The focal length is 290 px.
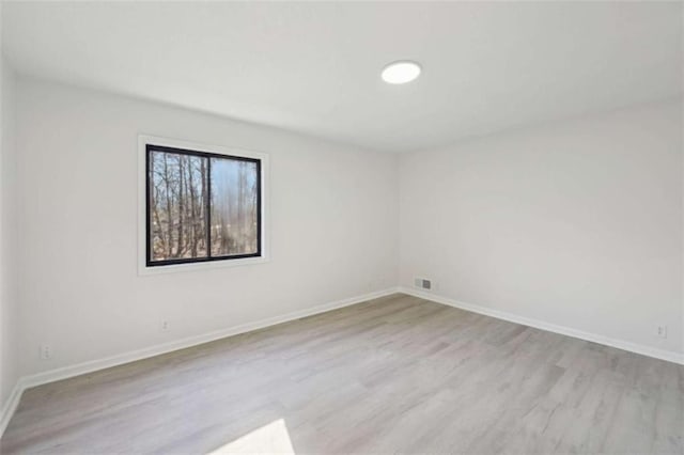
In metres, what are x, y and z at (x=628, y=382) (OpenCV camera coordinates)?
(2.43, 1.32, 2.44)

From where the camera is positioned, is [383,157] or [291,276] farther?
[383,157]

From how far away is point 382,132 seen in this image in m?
3.96

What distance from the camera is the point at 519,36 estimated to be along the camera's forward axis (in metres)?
1.84

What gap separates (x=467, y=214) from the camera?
14.4 feet

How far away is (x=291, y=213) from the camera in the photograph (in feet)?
13.0

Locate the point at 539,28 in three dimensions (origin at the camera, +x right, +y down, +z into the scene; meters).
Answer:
(1.21, -1.22, 1.76)

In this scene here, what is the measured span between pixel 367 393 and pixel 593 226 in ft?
10.2

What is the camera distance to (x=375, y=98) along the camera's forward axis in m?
2.81

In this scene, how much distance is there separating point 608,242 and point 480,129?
1.94m

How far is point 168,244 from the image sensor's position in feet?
10.0

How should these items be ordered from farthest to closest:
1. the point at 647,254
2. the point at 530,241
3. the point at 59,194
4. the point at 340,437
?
1. the point at 530,241
2. the point at 647,254
3. the point at 59,194
4. the point at 340,437

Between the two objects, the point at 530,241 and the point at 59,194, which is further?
the point at 530,241

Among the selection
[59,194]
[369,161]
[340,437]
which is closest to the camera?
[340,437]

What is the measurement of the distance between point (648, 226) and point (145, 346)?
205 inches

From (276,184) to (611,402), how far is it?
151 inches

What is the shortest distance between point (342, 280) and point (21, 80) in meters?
3.98

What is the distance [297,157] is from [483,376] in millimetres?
3296

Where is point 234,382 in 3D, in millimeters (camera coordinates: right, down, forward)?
(-913, 1321, 2447)

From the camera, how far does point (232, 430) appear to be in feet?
6.24

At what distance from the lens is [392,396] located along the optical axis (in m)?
2.27

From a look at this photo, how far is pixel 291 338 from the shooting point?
132 inches
